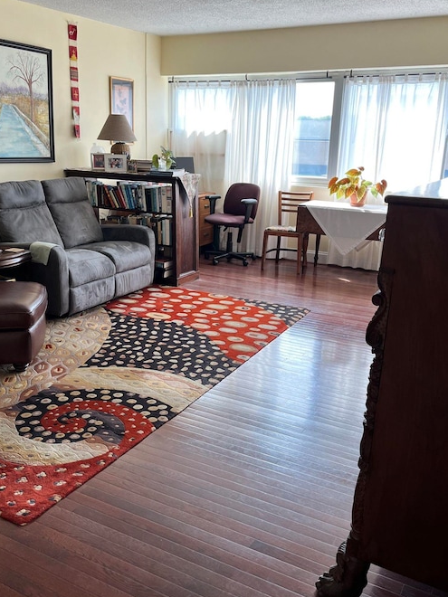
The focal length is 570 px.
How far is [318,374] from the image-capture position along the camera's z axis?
3603 mm

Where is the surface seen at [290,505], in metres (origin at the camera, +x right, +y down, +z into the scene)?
(0.26, 0.83, 2.29)

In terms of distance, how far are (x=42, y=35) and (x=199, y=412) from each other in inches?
164

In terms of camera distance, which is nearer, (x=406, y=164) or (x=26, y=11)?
(x=26, y=11)

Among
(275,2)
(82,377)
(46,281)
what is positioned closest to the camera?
(82,377)

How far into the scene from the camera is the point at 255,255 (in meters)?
7.06

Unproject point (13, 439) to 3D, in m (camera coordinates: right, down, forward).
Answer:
(-1.00, 0.67, 2.66)

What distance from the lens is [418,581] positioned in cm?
176

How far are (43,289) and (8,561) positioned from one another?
2.14 meters

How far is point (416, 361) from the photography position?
163 centimetres

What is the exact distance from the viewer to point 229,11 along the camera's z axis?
5400 millimetres

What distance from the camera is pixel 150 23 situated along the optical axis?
6.10 meters

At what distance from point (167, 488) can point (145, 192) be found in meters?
3.76

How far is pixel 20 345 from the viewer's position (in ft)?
10.9

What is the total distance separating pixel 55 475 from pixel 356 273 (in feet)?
15.4

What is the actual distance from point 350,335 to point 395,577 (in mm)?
2544

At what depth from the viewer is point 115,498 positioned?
2.27 meters

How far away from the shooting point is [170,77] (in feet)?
23.9

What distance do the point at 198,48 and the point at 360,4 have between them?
2340mm

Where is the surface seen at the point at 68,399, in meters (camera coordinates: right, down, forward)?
(-0.85, 0.55, 3.10)

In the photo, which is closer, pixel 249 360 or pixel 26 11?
pixel 249 360

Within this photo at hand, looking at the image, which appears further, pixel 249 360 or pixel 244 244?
pixel 244 244

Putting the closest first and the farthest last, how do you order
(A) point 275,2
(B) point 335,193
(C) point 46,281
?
(C) point 46,281
(A) point 275,2
(B) point 335,193
